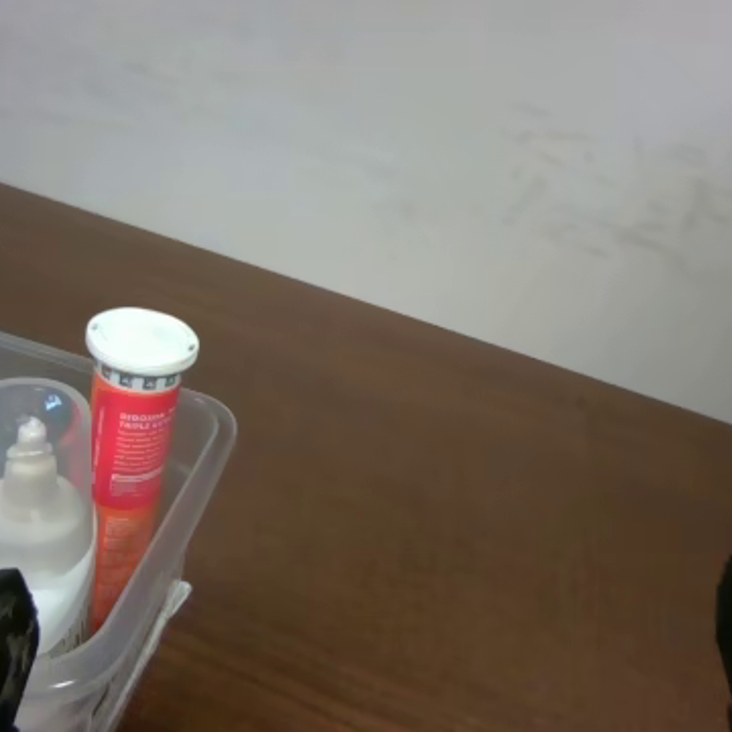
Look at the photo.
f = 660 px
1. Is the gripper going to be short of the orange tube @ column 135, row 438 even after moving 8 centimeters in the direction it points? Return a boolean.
True
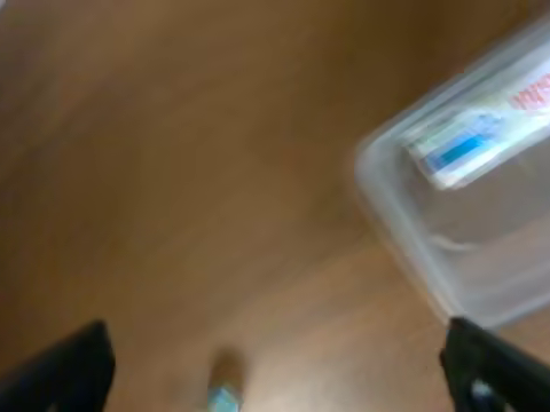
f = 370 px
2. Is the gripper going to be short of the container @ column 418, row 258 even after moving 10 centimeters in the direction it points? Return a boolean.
True
